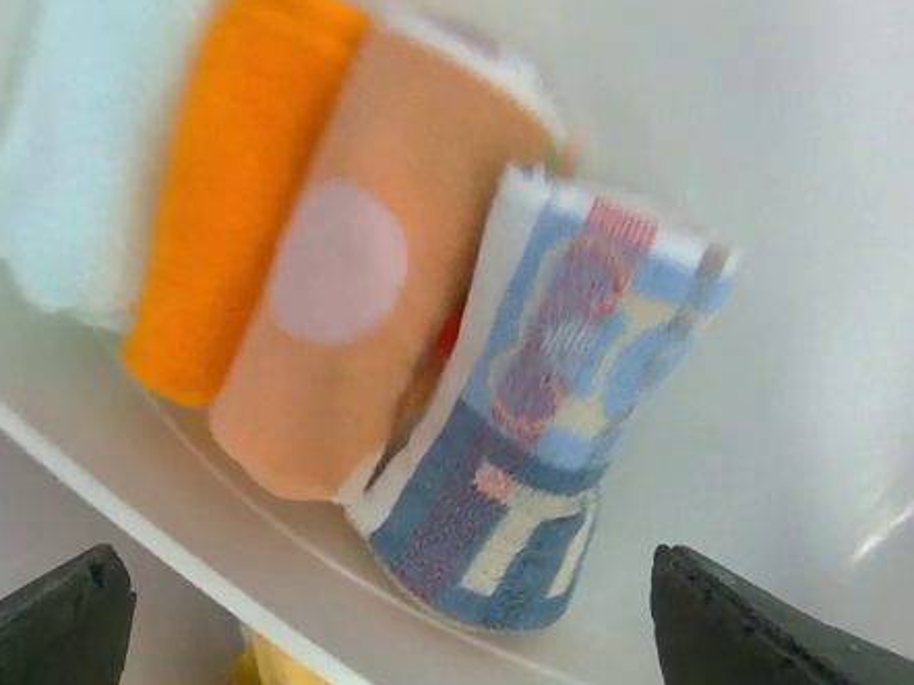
The physical length of the towel at (443, 114) comes to roughly 13.7 cm.
The Euclidean distance from the cloth at (286, 32) to the towel at (443, 114) measures 5.7 cm.
The width across the towel at (443, 114) works out to 5.2 cm.
